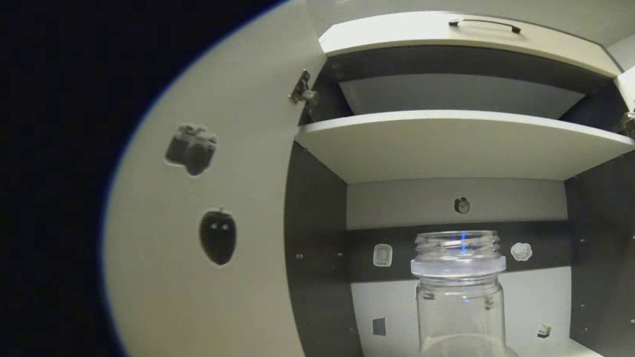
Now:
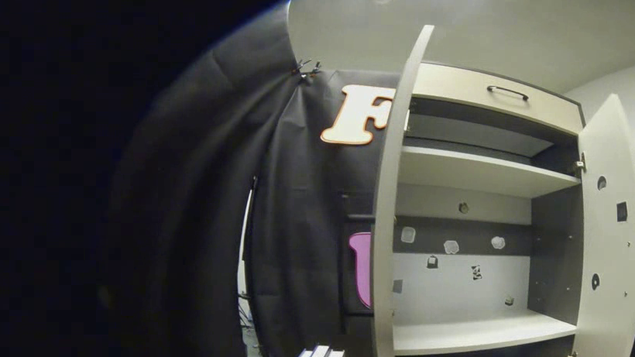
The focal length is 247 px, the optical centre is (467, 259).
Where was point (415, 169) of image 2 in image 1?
[365, 154]
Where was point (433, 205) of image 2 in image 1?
[415, 208]
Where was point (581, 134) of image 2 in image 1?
[623, 74]
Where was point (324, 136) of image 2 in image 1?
hidden
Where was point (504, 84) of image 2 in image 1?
[479, 17]
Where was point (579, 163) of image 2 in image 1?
[632, 114]
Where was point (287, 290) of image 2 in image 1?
hidden
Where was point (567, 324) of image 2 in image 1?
out of view
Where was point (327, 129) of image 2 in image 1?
hidden
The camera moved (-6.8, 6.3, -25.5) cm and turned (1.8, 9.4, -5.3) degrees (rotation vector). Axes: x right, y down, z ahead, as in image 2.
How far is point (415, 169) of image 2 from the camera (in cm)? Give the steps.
Match in image 1: (365, 154)
Lens distortion: too large to triangulate
Depth by eye ≈ 55.1 cm
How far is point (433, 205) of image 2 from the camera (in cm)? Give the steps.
Match in image 1: (415, 208)
Lens distortion: too large to triangulate
Depth by eye ≈ 70.3 cm
